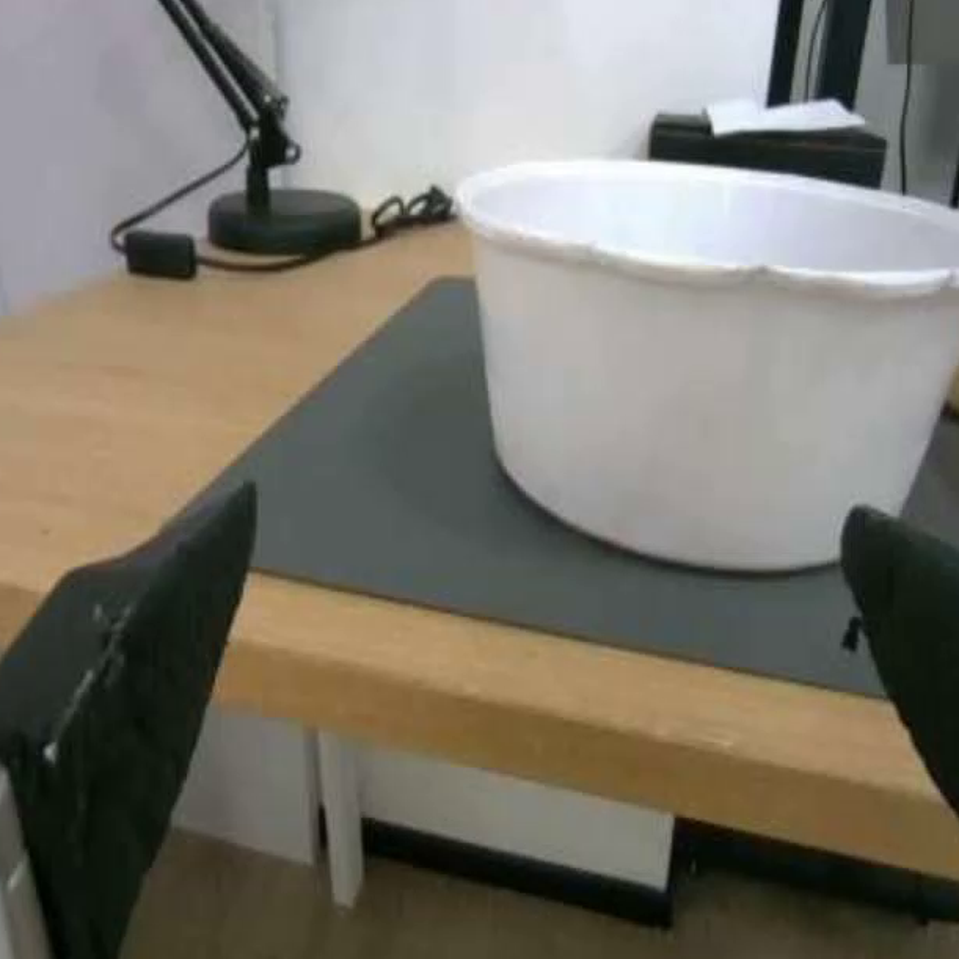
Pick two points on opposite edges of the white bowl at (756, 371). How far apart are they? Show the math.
Physical span ≈ 17.5 cm
Opposite edges: (486, 343), (945, 391)
Apparent span = √((945 - 486)² + (391 - 343)²) = 462 px
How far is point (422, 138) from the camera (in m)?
0.904
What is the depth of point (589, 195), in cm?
42.7
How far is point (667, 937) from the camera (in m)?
1.135
